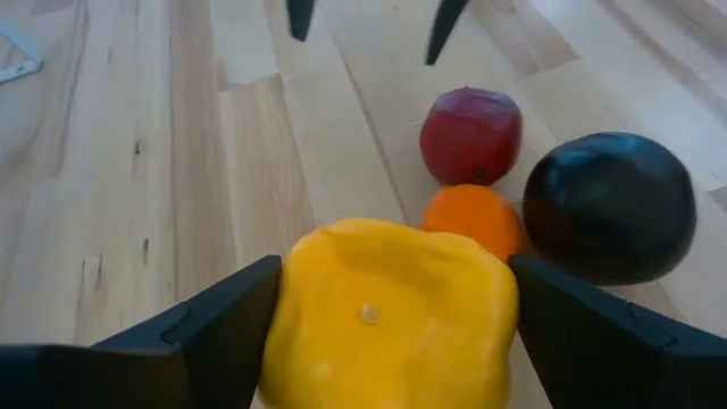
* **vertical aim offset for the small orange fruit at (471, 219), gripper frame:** 0.001 m up
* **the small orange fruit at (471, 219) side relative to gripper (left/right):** Right
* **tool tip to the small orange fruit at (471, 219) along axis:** 0.039 m
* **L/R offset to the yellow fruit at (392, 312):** 0.003 m left
